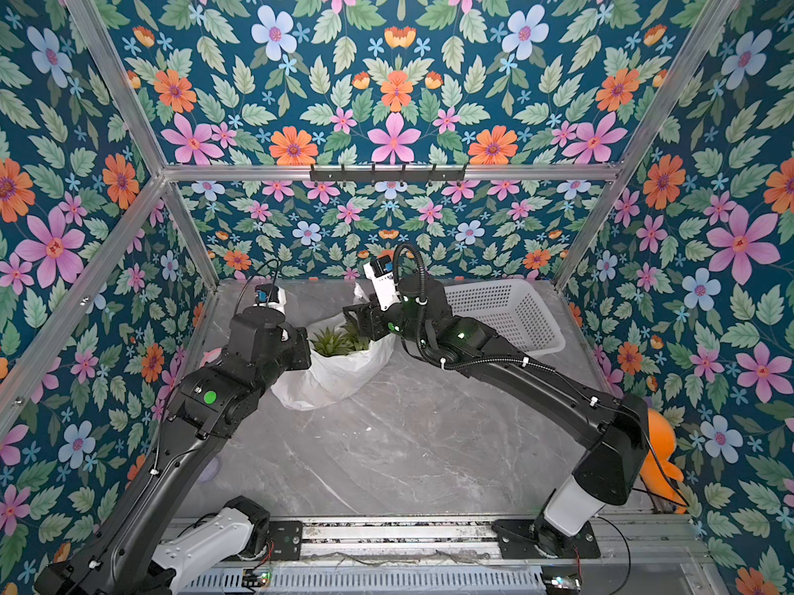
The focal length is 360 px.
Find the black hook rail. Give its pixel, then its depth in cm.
(342, 174), 93.9 cm
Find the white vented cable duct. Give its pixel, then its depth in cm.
(484, 579), 71.2 cm
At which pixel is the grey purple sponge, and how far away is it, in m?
(212, 470), 0.822 m
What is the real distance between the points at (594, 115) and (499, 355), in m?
0.713
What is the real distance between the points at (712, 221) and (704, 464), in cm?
49.7
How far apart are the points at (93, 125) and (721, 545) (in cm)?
151.6
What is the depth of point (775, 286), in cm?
61.2
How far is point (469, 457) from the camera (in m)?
0.864
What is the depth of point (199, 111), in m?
0.842
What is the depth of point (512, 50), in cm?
75.5
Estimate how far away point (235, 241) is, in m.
1.140
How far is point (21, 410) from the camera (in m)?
0.546
